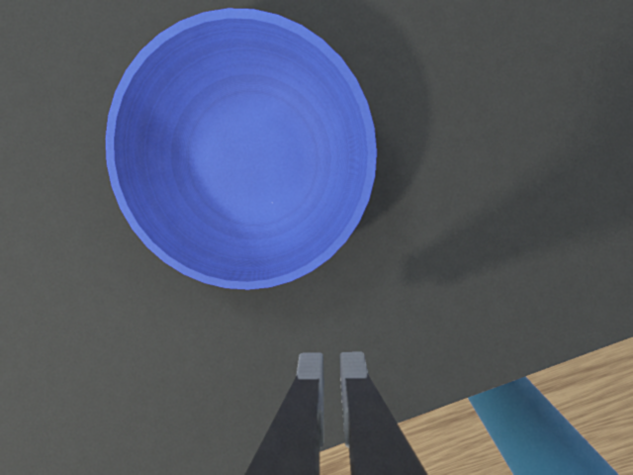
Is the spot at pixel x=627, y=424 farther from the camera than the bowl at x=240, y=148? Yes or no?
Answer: yes
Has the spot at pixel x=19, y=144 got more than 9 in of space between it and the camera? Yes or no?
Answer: no
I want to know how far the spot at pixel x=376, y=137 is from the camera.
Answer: approximately 15.2 cm
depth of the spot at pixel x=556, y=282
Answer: approximately 15.8 cm
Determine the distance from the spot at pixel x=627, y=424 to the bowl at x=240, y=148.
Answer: approximately 108.2 cm
